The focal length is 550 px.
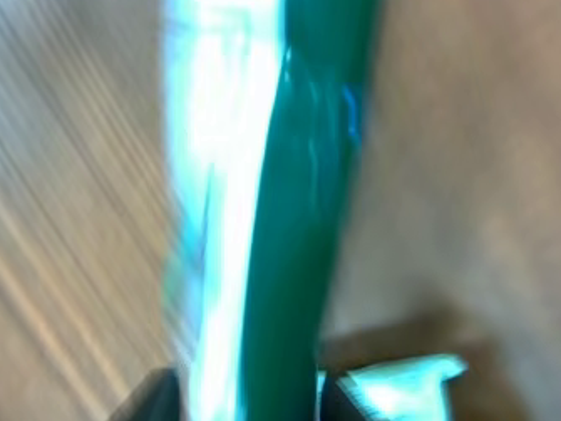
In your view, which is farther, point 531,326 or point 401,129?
point 531,326

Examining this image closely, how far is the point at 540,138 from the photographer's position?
27.6 cm

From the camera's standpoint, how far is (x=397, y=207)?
0.950 feet

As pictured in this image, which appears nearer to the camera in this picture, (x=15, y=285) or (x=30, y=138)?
(x=30, y=138)

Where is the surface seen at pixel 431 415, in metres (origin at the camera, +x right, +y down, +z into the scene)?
(0.083, 0.113, 0.309)

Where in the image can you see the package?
(272,181)

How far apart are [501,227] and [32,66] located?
26.4cm

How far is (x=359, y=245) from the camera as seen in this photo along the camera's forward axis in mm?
297

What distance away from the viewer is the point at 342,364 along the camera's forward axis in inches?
12.43

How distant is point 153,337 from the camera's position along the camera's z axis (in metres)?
0.322

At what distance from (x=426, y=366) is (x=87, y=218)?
0.207 meters

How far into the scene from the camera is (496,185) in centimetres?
28.3

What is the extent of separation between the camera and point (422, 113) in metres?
0.276

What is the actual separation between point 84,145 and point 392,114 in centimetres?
16.7

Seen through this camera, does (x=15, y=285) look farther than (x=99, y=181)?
Yes

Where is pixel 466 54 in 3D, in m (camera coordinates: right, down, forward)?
(0.090, -0.076, 0.268)

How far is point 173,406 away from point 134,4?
0.245 m

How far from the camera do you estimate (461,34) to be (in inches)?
10.47
